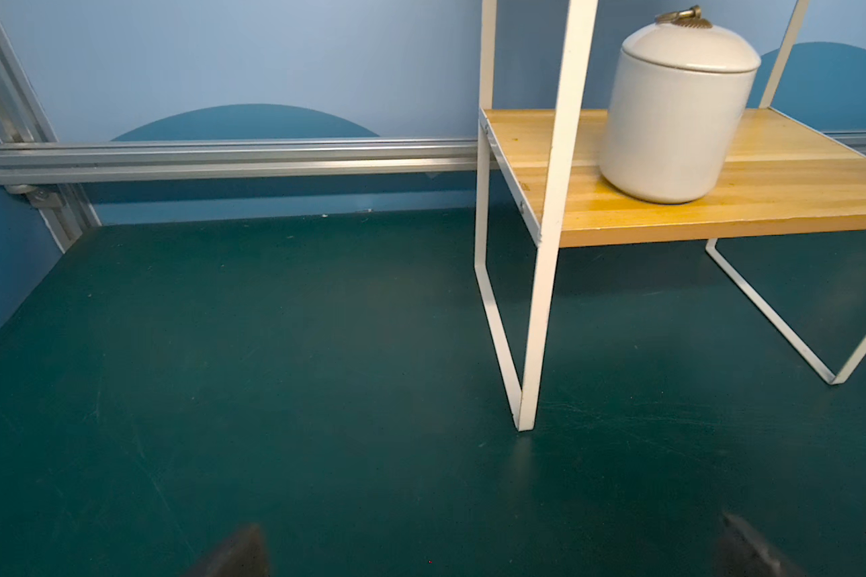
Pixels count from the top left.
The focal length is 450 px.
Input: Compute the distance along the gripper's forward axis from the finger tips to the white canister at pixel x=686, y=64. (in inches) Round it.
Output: 7 inches
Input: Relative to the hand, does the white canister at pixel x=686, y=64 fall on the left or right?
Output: right
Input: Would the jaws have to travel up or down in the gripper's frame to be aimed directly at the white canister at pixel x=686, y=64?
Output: up
